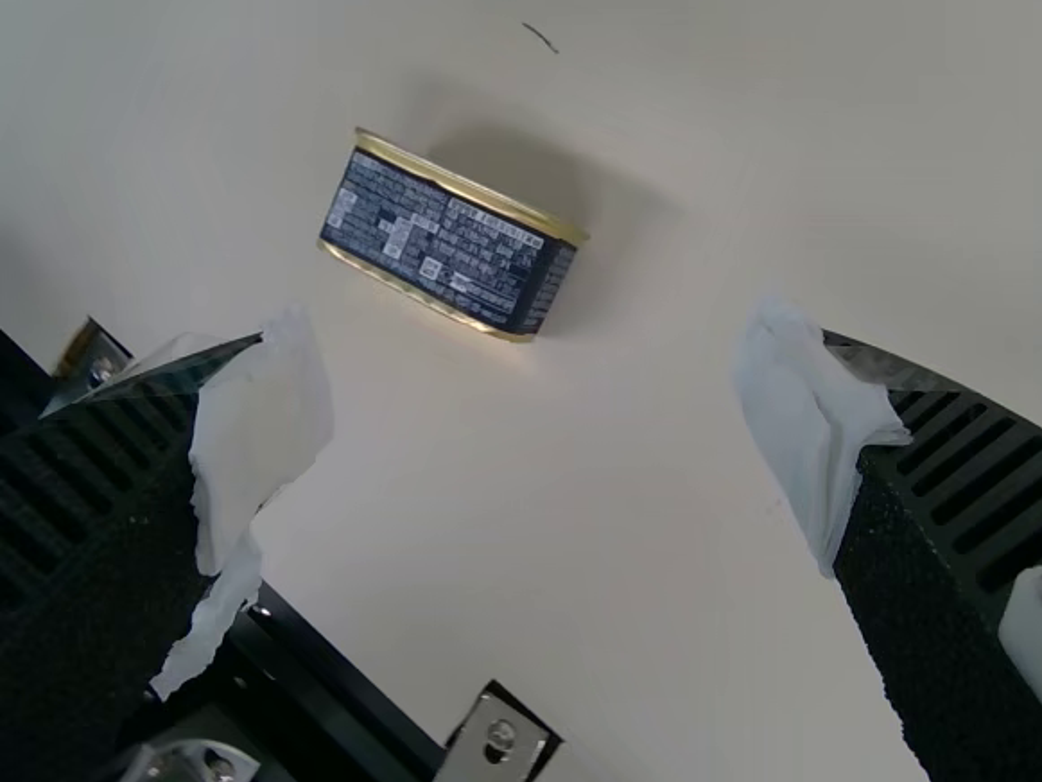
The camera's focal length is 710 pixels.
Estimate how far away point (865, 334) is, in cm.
27.6
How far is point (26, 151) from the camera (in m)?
0.394
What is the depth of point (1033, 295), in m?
0.260
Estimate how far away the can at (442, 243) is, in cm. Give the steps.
Real size: about 4.8 cm
Endpoints: (417, 299), (472, 181)
Apparent size = sqrt((472 - 417)^2 + (299 - 181)^2) = 130 px
Depth = focal length * real size / apparent size = 710 * 4.8 / 130 = 26.2 cm
